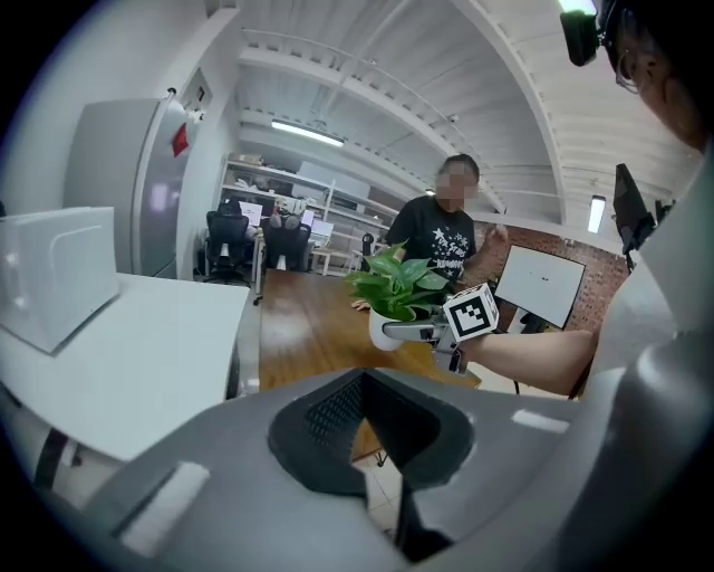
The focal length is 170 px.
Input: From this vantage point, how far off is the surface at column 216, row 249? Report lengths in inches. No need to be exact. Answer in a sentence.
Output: From the viewpoint of this photo, the surface at column 216, row 249 is 66 inches away.
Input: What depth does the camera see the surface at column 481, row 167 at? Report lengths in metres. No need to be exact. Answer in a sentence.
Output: From the lens, the surface at column 481, row 167 is about 2.15 metres away.
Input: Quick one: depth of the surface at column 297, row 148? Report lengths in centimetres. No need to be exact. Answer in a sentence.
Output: The camera is separated from the surface at column 297, row 148 by 266 centimetres.
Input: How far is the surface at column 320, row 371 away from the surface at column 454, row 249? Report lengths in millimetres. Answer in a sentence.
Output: The Euclidean distance from the surface at column 320, row 371 to the surface at column 454, row 249 measures 831 millimetres.
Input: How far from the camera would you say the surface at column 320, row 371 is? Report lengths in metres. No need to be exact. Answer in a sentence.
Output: The surface at column 320, row 371 appears at a camera distance of 0.36 metres.
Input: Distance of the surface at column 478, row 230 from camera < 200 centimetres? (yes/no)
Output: no
